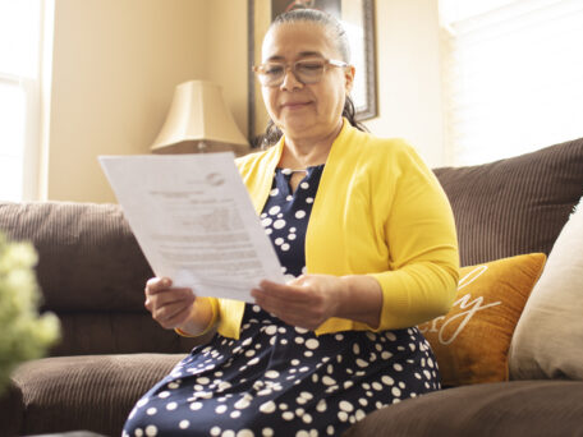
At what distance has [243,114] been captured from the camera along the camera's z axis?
11.3 ft

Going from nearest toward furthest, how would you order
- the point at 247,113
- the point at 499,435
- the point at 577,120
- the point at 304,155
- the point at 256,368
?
the point at 499,435
the point at 256,368
the point at 304,155
the point at 577,120
the point at 247,113

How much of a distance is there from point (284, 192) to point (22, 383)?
2.41 ft

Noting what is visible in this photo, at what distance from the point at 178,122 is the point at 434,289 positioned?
2415 millimetres

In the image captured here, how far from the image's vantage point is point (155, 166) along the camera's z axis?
756 mm

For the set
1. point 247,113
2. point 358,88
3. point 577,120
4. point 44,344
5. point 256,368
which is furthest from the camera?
point 247,113

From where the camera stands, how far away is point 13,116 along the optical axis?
3179 mm

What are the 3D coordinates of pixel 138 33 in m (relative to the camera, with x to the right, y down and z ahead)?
(-0.83, -1.01, 3.47)

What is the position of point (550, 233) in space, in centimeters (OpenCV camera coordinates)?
(57, 3, 138)

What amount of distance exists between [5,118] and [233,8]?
1.35 m

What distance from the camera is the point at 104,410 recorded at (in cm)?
140

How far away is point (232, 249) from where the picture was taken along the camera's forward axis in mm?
810

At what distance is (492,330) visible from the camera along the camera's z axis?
4.02 ft

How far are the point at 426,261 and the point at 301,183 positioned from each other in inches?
11.6

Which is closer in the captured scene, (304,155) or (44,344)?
(44,344)

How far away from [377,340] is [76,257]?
1.12 metres

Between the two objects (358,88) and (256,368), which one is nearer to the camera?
(256,368)

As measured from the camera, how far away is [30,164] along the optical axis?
10.4 feet

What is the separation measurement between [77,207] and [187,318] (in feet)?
3.23

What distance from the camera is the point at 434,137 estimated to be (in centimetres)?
256

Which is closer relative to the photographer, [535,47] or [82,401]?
[82,401]

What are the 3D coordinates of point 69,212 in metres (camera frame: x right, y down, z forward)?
(-0.68, -0.02, 1.95)

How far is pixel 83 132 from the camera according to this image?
322cm
